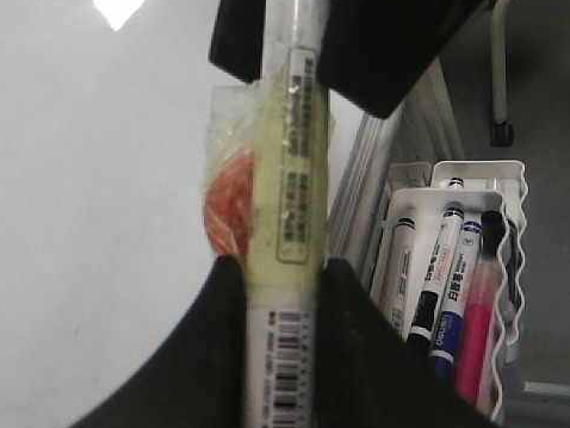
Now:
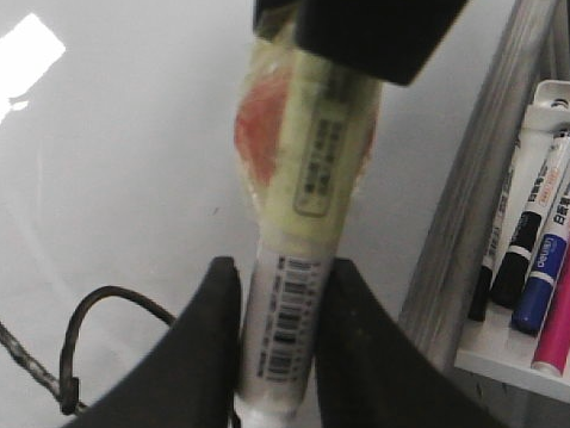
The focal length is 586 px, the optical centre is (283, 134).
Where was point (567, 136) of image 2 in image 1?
[454, 214]
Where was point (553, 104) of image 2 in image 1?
[450, 183]
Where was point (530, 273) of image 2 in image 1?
[431, 352]
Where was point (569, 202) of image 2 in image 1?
[460, 277]
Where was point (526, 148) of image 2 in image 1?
[420, 229]
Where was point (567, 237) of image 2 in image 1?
[461, 313]
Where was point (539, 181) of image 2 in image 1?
[433, 260]
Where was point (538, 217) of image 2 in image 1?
[435, 295]
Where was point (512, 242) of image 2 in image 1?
[413, 323]
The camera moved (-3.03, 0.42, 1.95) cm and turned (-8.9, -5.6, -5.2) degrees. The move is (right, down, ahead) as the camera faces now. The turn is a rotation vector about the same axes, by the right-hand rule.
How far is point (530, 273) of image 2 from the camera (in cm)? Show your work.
In image 1: (431, 352)
Lens distortion: small
Without the rotation = (431, 352) rotated by (8.9, 5.6, 5.2) degrees = (469, 272)
Shift in x = 469 - 530 = -61 px
Pixels from centre = 469 - 283 = 186 px
Depth = (focal length · move right - pixels from centre · move ahead) / shift = (586 · (-3.03) - 186 · 1.95) / (-61) = (-1775.58 - 362.7) / (-61) = -2138.28 / (-61) = 35.1 cm
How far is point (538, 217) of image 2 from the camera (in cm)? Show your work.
In image 1: (435, 295)
Lens distortion: small
Without the rotation = (435, 295) rotated by (8.9, 5.6, 5.2) degrees = (481, 219)
Shift in x = 481 - 538 = -57 px
Pixels from centre = 481 - 283 = 198 px
Depth = (focal length · move right - pixels from centre · move ahead) / shift = (586 · (-3.03) - 198 · 1.95) / (-57) = (-1775.58 - 386.1) / (-57) = -2161.68 / (-57) = 37.9 cm
